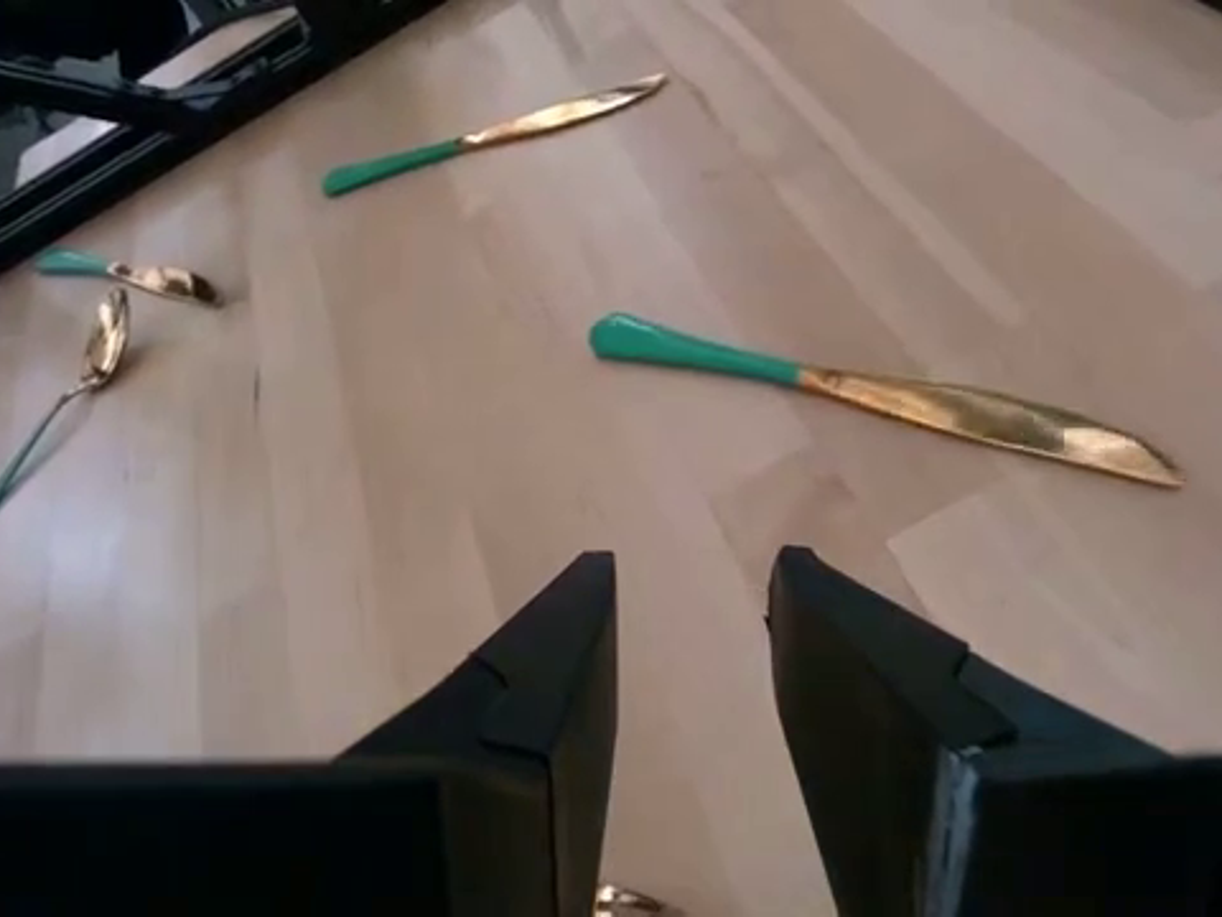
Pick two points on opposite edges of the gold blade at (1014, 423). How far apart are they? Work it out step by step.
Real span ≈ 12.8 cm
Edges: (800, 370), (1176, 464)
Apparent span = √((1176 - 800)² + (464 - 370)²) = 388 px
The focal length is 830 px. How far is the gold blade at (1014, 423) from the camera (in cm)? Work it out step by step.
Depth = focal length × real span / apparent span = 830 × 12.8 / 388 = 27.4 cm
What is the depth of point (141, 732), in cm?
36.0
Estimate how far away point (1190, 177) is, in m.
0.31
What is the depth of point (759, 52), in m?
0.45
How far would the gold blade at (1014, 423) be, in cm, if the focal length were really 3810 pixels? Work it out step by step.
Depth = focal length × real span / apparent span = 3810 × 12.8 / 388 = 125.7 cm
